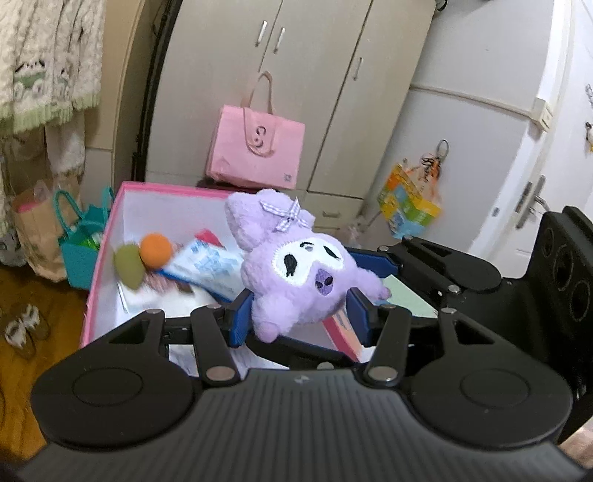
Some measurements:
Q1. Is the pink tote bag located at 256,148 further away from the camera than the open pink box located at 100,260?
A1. Yes

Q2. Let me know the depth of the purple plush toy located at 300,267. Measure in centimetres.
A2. About 14.9 cm.

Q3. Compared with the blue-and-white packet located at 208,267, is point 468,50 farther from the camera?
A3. Yes

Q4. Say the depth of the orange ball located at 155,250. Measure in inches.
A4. Roughly 10.9 in from the viewpoint.

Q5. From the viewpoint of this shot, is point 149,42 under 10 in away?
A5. No

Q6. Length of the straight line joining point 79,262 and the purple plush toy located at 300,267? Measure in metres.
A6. Straight line: 0.889 m.

